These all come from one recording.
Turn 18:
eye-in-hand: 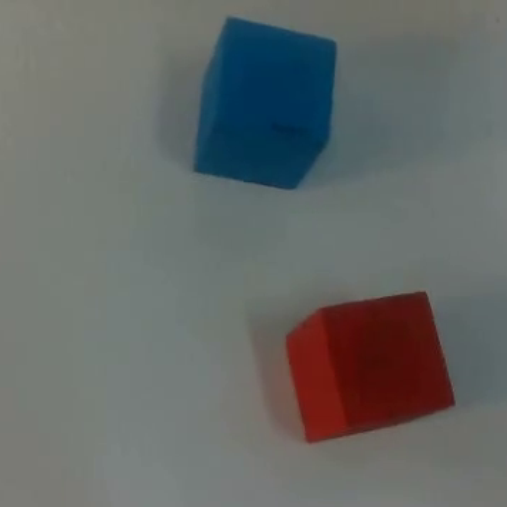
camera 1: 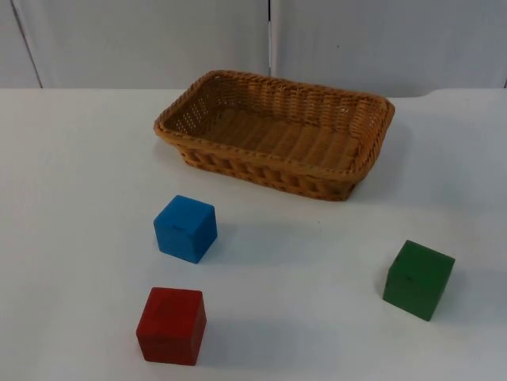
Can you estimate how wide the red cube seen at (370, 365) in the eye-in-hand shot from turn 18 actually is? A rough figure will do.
0.07 m

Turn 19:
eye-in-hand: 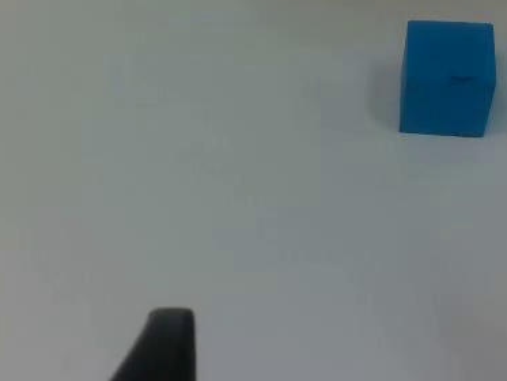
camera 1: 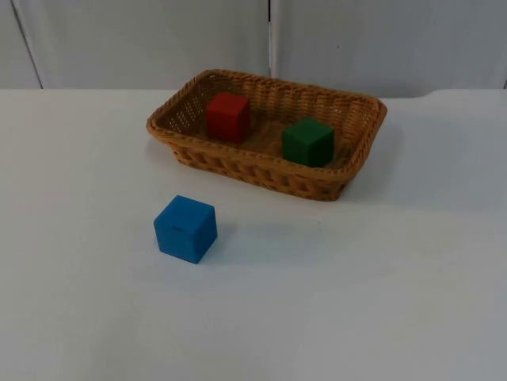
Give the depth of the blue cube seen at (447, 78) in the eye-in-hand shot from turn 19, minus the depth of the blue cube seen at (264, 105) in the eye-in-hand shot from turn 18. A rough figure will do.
0.11 m

